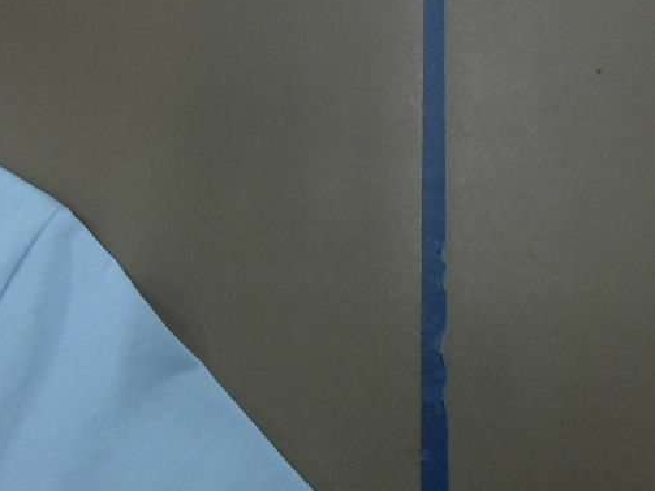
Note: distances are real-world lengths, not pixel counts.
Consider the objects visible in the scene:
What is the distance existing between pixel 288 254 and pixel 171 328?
0.190 feet

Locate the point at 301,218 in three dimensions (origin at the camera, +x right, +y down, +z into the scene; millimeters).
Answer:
(-12, -12, 266)

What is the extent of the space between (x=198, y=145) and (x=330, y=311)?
102 millimetres

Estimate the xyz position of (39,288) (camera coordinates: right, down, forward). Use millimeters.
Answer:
(-124, 18, 261)

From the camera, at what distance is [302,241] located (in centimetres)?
26.2

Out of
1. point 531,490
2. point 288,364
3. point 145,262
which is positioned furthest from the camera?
point 145,262

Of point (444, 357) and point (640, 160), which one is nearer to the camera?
point (444, 357)

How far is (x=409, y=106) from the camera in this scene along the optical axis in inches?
11.01

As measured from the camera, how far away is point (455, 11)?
29.5cm

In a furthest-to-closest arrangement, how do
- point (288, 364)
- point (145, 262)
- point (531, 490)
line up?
1. point (145, 262)
2. point (288, 364)
3. point (531, 490)

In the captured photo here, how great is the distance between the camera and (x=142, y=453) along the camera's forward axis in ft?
0.781

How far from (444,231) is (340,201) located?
0.047 metres

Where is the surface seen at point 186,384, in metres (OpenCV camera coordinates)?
(-0.056, 0.056, 0.245)

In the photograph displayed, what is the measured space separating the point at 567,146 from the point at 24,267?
24.6 centimetres

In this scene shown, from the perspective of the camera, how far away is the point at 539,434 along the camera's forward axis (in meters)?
0.227

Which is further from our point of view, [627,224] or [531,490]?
[627,224]

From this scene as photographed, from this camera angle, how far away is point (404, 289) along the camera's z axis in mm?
251

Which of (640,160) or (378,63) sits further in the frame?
(378,63)

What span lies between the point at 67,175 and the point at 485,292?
0.198m

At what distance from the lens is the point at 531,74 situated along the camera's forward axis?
27.9cm

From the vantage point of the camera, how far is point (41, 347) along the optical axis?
0.255 metres

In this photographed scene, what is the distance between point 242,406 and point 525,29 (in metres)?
0.218

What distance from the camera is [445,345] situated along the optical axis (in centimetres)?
24.1
